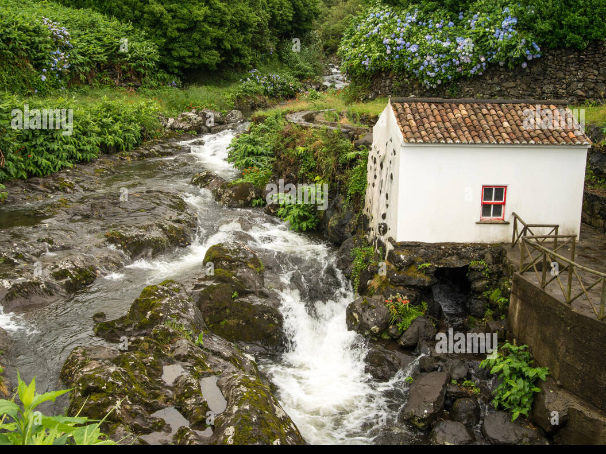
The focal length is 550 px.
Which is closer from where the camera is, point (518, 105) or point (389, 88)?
point (518, 105)

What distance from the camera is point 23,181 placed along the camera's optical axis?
829 inches

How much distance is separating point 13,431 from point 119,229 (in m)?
14.0

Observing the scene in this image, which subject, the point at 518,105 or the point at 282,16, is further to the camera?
the point at 282,16

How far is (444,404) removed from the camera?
11.8 metres

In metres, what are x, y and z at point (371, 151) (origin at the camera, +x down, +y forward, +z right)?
(-2.36, 17.09, 2.14)

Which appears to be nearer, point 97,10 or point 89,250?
point 89,250

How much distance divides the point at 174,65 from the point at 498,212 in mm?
29767

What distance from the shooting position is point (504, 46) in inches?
875

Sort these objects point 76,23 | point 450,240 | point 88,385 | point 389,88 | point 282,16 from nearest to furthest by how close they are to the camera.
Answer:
point 88,385 → point 450,240 → point 389,88 → point 76,23 → point 282,16

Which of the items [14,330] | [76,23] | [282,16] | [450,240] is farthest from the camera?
[282,16]

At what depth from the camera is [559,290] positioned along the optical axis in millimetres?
11804

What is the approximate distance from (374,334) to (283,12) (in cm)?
4283

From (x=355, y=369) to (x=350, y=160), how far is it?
7.92 meters

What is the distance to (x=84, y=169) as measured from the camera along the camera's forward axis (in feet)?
76.6

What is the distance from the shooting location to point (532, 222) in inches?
583

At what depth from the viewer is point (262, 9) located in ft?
154

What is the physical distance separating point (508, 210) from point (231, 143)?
54.5 ft

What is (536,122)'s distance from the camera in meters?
14.8

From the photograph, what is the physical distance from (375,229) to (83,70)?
2406 centimetres

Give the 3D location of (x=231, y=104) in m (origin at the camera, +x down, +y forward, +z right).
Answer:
(-8.64, 38.17, -5.01)

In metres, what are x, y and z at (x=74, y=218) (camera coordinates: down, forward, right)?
(-0.29, 18.15, -7.63)

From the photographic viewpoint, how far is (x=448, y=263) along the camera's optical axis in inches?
574
